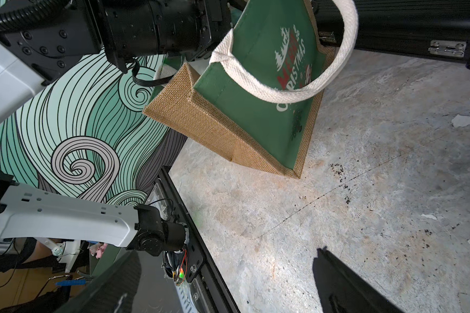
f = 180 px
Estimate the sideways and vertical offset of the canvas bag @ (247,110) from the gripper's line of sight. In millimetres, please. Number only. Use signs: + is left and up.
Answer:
-31, +34
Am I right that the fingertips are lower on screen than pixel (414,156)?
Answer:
yes
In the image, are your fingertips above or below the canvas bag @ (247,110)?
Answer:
below
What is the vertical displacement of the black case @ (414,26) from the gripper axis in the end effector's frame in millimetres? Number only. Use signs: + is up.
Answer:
+123
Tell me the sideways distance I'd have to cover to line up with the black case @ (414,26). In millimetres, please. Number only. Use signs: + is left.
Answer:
-241
